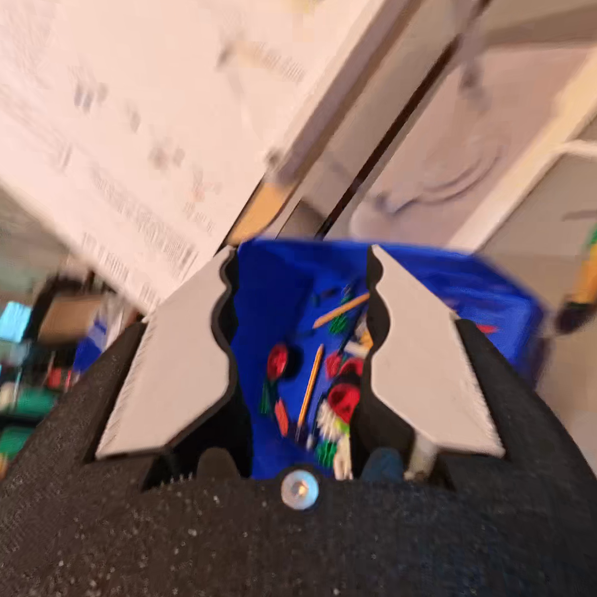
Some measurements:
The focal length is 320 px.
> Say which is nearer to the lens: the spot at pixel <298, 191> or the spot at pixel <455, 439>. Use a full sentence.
Of the spot at pixel <455, 439> and the spot at pixel <298, 191>, the one nearer the lens is the spot at pixel <455, 439>.
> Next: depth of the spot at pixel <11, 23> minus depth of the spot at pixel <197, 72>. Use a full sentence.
Taking the spot at pixel <197, 72> as the reference, the spot at pixel <11, 23> is farther away by 0.034 m.
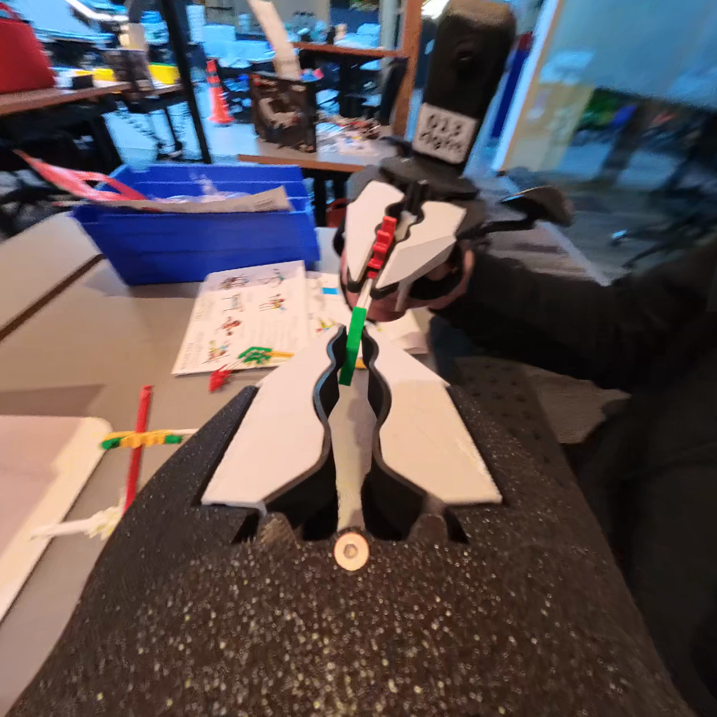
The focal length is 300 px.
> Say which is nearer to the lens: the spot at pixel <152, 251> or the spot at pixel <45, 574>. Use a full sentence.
Of the spot at pixel <45, 574> and the spot at pixel <152, 251>, the one nearer the lens is the spot at pixel <45, 574>.
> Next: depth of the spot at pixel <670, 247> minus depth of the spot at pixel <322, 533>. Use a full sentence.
Taking the spot at pixel <322, 533> as the reference, the spot at pixel <670, 247> is farther away by 2.144 m.
